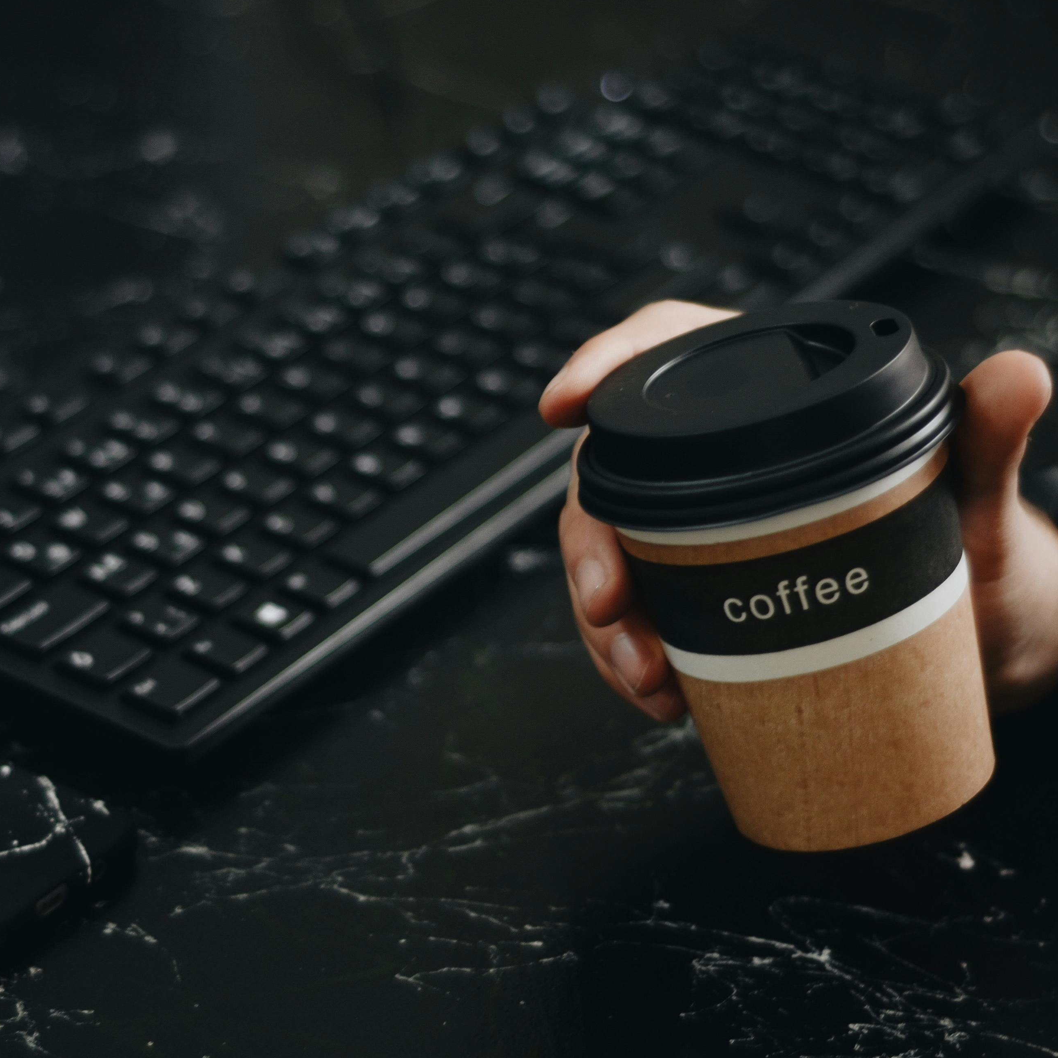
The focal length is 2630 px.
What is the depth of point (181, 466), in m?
0.73
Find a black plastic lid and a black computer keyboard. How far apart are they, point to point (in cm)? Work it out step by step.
Black plastic lid: pixel (764, 417), depth ≈ 54.9 cm
Black computer keyboard: pixel (370, 391), depth ≈ 76.5 cm
Offset across the image ≈ 8.3 cm
Depth offset = 76.5 - 54.9 = 21.6 cm
Distance = √(offset across the image² + depth offset²) = √(8.3² + 21.6²) = 23.1 cm
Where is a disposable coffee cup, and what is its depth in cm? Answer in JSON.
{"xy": [804, 564], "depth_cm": 56.4}
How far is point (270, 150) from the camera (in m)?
0.99
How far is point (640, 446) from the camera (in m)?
0.56
